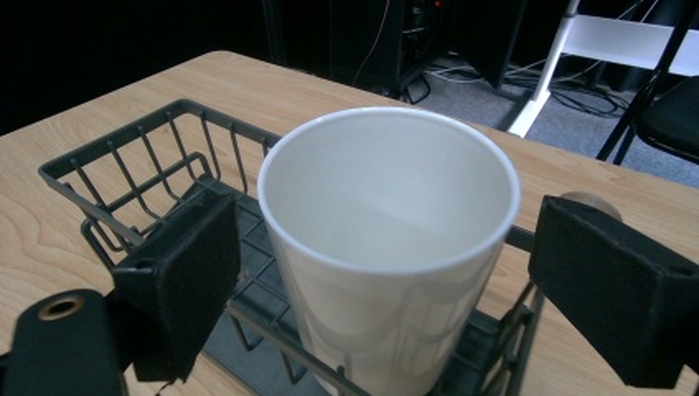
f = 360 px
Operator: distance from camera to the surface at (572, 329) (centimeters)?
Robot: It's 22.3 cm away.
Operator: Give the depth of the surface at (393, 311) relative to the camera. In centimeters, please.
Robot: Around 9.3 cm.
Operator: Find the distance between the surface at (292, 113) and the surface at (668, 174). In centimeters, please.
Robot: It comes to 146.2 cm.
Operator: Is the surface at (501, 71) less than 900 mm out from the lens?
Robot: No.
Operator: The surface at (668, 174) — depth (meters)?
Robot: 1.261 m.
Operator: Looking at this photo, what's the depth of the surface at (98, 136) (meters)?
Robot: It's 0.390 m away.
